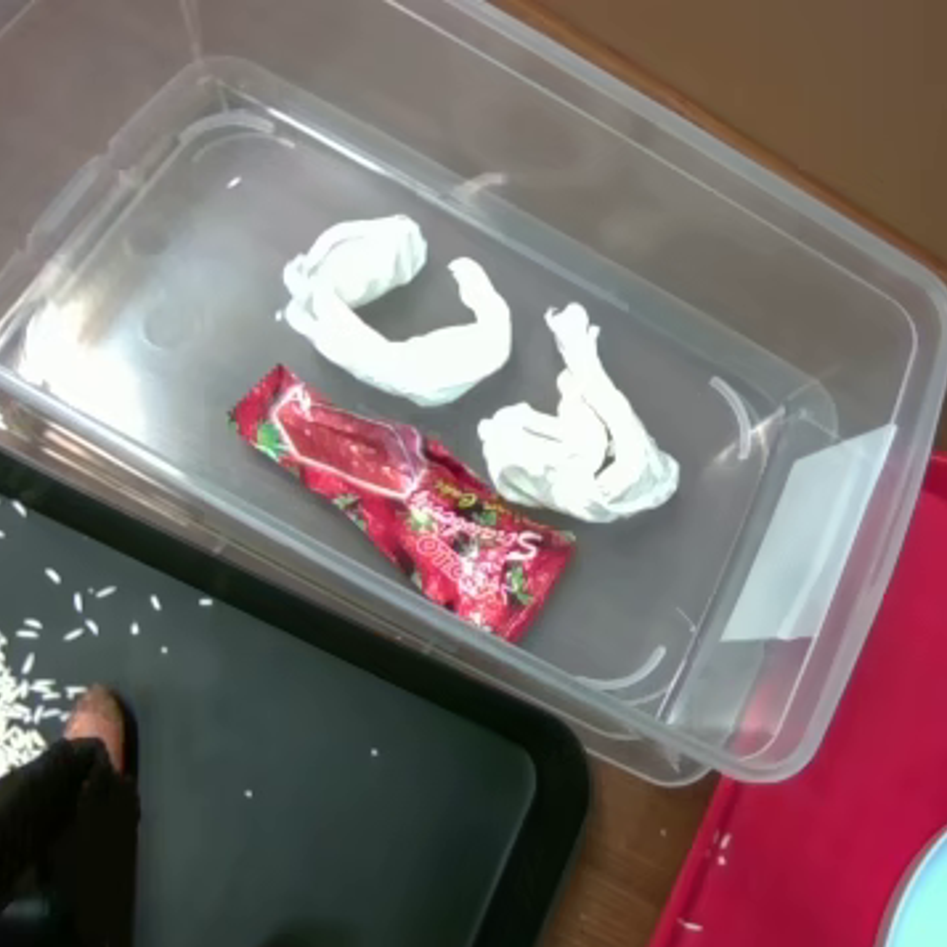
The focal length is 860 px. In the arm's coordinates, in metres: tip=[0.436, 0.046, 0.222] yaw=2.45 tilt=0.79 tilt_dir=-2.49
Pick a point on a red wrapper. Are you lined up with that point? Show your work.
Red wrapper: at (481, 558)
Going straight down, the gripper lands at: (395, 765)
Offset right in the picture ~ 0.026 m
Offset up in the picture ~ 0.074 m
Picture right, in the arm's axes = (cos(yaw), sin(yaw)) = (cos(2.45), sin(2.45)) = (-0.770, 0.638)
Picture up, in the arm's axes = (-sin(yaw), cos(yaw)) = (-0.638, -0.770)
Move = offset right * picture right + offset up * picture up = 0.026 * (-0.770, 0.638) + 0.074 * (-0.638, -0.770) = (-0.067, -0.040) m
New position = tip + move = (0.436, 0.046) + (-0.067, -0.040) = (0.369, 0.006) m
Length of the move = sqrt((-0.067)**2 + (-0.040)**2) = 0.078 m
Lined up (within 0.02 m)? 0.078 >= 0.02, so no
